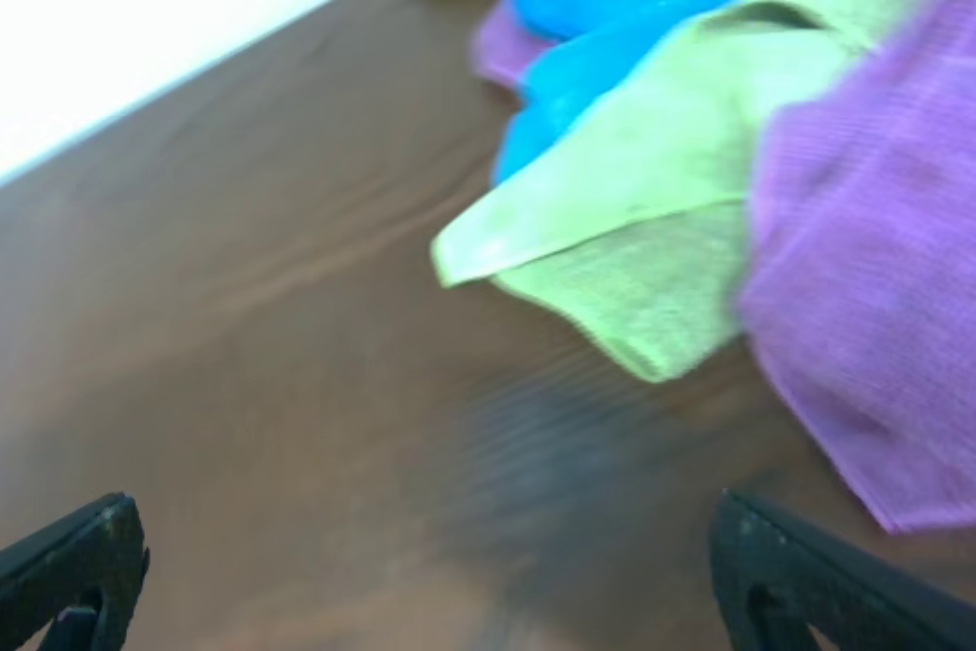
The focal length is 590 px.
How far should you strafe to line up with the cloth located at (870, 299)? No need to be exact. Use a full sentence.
In the left-right direction, the cloth located at (870, 299) is displaced from the claw by 0.14 meters to the right.

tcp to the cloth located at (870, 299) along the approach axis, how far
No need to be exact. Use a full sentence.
Projected onto the approach axis, the distance from the fingertips to the cloth located at (870, 299) comes to 0.10 meters.

